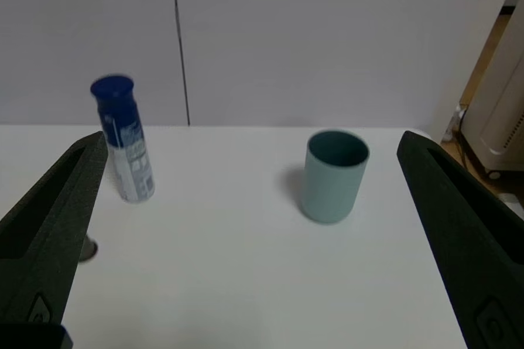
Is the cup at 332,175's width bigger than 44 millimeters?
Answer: Yes.
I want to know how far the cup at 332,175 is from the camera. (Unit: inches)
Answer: 16.6 inches.
